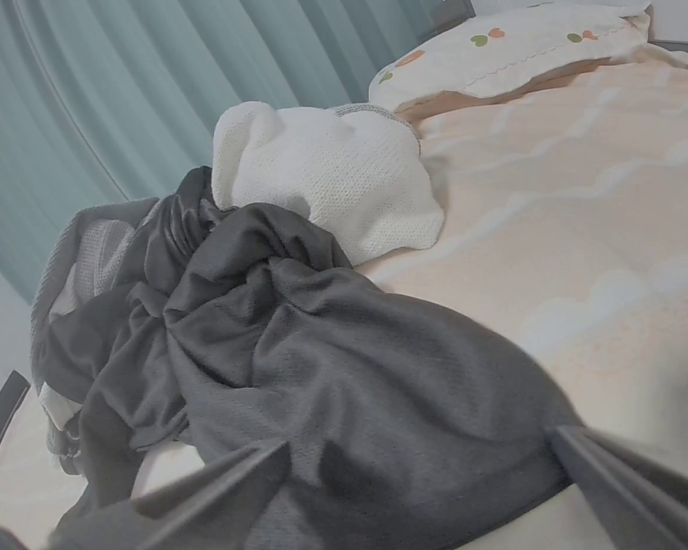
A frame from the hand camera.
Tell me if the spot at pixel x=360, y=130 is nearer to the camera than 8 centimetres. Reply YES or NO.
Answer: NO
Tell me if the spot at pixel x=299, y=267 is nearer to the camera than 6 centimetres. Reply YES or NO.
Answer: NO
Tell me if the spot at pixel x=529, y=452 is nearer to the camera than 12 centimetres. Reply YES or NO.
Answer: YES
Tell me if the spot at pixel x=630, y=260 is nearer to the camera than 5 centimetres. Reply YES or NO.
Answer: NO
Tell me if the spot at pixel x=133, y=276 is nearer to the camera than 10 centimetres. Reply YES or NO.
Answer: NO
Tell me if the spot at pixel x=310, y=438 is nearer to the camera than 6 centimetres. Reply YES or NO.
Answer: NO
